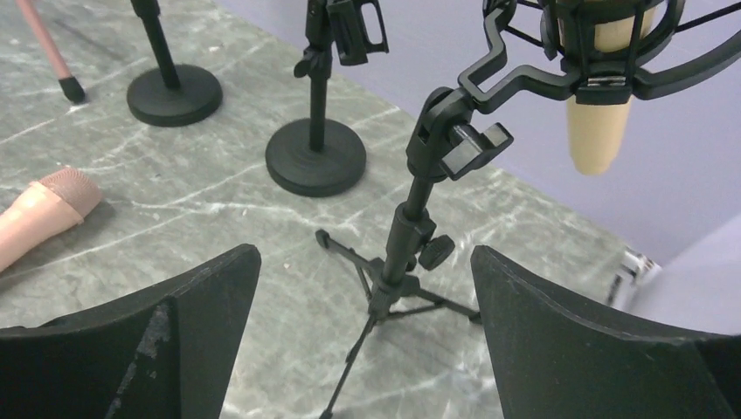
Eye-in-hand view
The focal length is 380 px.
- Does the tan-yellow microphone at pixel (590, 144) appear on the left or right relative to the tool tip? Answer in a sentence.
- In this image, the tan-yellow microphone at pixel (590, 144) sits on the gripper's right.
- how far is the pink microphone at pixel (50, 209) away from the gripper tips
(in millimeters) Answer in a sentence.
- The pink microphone at pixel (50, 209) is located 325 mm from the end effector's fingertips.
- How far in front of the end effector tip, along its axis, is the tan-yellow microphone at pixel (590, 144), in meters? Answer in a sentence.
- In the gripper's forward direction, the gap from the tips to the tan-yellow microphone at pixel (590, 144) measures 0.099 m.
